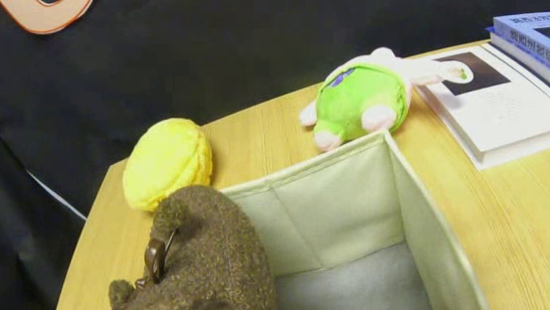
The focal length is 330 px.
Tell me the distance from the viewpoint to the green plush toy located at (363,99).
Its depth is about 0.384 m.

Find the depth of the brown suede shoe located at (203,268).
It's about 0.137 m away.

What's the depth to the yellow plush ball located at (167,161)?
Roughly 0.505 m from the viewpoint.

